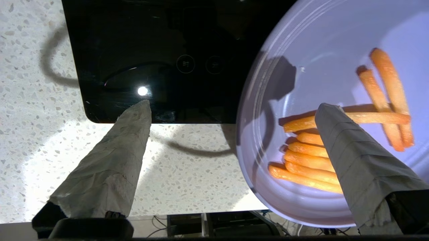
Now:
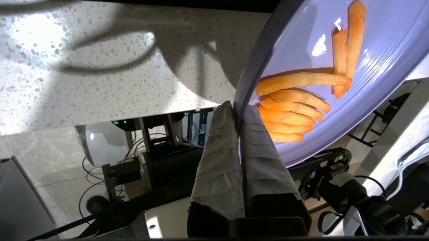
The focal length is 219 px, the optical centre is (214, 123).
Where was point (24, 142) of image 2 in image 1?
hidden
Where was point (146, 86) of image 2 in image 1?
[222, 187]
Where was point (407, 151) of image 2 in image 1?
out of view
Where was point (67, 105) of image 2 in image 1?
[152, 199]
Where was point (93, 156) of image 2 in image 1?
hidden
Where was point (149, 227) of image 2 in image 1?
out of view
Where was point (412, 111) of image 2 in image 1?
out of view
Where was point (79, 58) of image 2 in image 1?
[169, 163]
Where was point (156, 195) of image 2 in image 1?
out of view
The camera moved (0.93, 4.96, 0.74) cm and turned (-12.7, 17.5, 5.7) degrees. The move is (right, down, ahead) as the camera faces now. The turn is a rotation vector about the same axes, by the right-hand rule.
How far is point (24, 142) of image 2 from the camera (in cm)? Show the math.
Match in image 1: hidden, so can't triangulate
Depth ≈ 104.2 cm
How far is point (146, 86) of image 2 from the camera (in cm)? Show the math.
Match in image 1: (222, 187)
Lens distortion: small
Corrected for the turn = (222, 187) rotated by (12.7, -17.5, -5.7) degrees = (158, 140)
Parallax in y = 140 − 86 = 54 px
Pixels from centre = 140 − 123 = 17 px
Depth = (focal length × move down − pixels from centre × move ahead) ÷ parallax = (219 × 4.96 − 17 × 0.74) ÷ 54 = (1086.24 − 12.58) ÷ 54 = 1073.66 ÷ 54 = 19.9 cm
